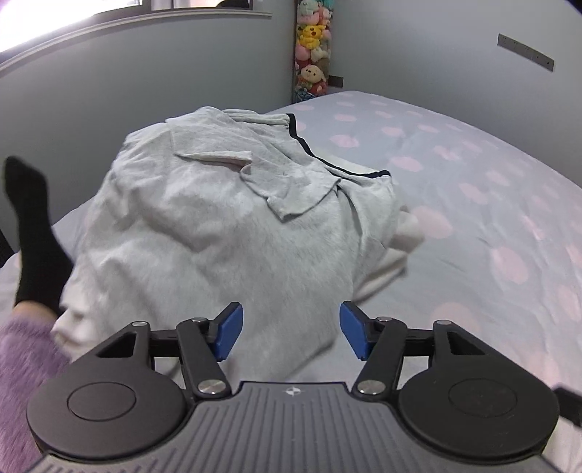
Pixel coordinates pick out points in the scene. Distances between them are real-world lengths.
dist pixel (x=207, y=20) to pixel (x=149, y=48) ... 37.3 centimetres
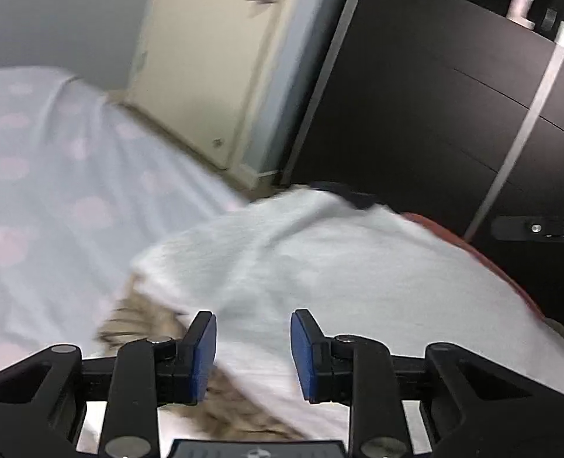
dist pixel (x=168, y=82) to pixel (x=393, y=101) ... 110.1 centimetres
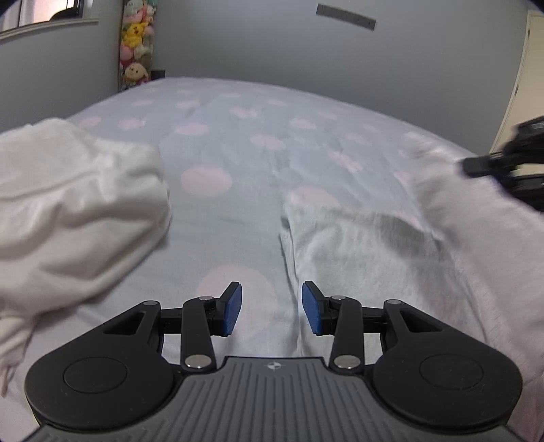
dist pixel (x=286, y=243) to pixel (x=150, y=43) ... 195.2 centimetres
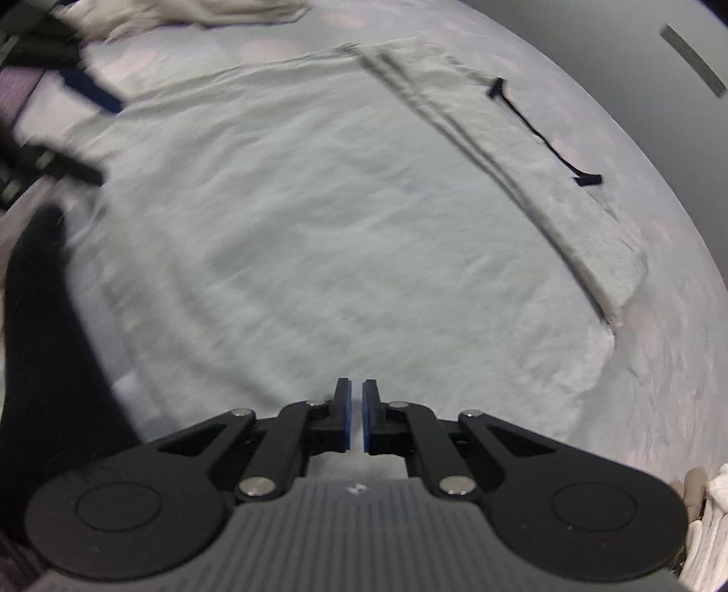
dist pixel (x=325, y=130) to pixel (x=262, y=168) ... 7.1 centimetres
